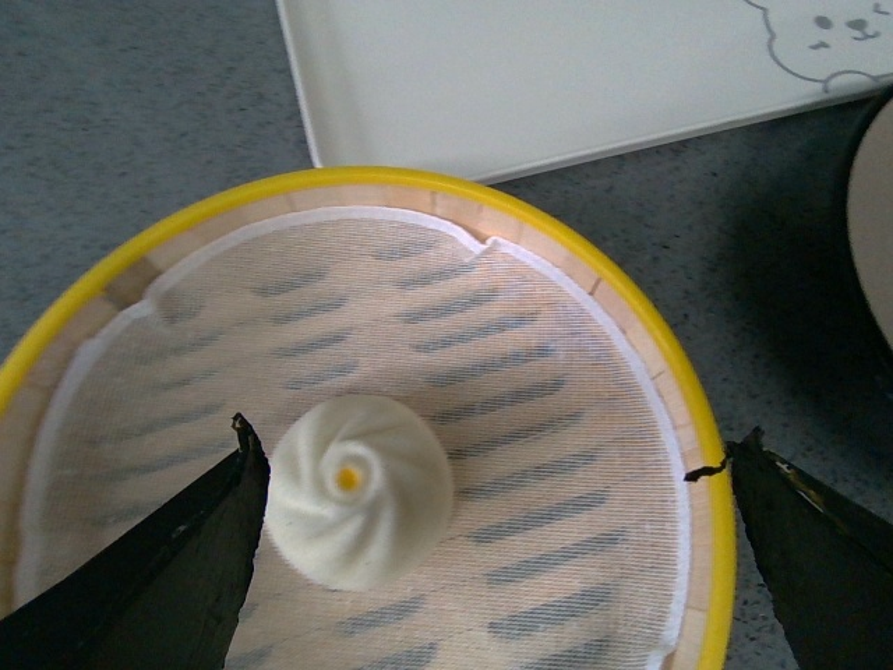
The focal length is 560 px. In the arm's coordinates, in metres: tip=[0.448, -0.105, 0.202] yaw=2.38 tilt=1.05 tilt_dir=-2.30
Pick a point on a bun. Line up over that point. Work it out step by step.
Bun: at (359, 489)
Spot straight below the gripper: (482, 548)
Gap right in the image ~ -0.034 m
Gap up in the image ~ 0.009 m
Image right, in the arm's axes = (cos(yaw), sin(yaw)) = (cos(2.38), sin(2.38)) = (-0.724, 0.690)
Image up, in the arm's axes = (-sin(yaw), cos(yaw)) = (-0.690, -0.724)
Move = gap right * image right + gap up * image up = -0.034 * (-0.724, 0.690) + 0.009 * (-0.690, -0.724) = (0.018, -0.030) m
Goal = tip + move = (0.448, -0.105) + (0.018, -0.030) = (0.466, -0.135) m
Length of the move = sqrt(0.018**2 + (-0.030)**2) = 0.035 m
Lined up before the move (within 0.02 m)? 0.035 >= 0.02, so no
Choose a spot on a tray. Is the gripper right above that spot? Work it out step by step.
Tray: at (558, 70)
Spot straight below the gripper: (482, 548)
Gap right in the image ~ 0.045 m
Gap up in the image ~ 0.246 m
Image right, in the arm's axes = (cos(yaw), sin(yaw)) = (cos(2.38), sin(2.38)) = (-0.724, 0.690)
Image up, in the arm's axes = (-sin(yaw), cos(yaw)) = (-0.690, -0.724)
Move = gap right * image right + gap up * image up = 0.045 * (-0.724, 0.690) + 0.246 * (-0.690, -0.724) = (-0.202, -0.147) m
Goal = tip + move = (0.448, -0.105) + (-0.202, -0.147) = (0.246, -0.252) m
Length of the move = sqrt((-0.202)**2 + (-0.147)**2) = 0.250 m
Lined up (within 0.02 m)? 0.250 >= 0.02, so no
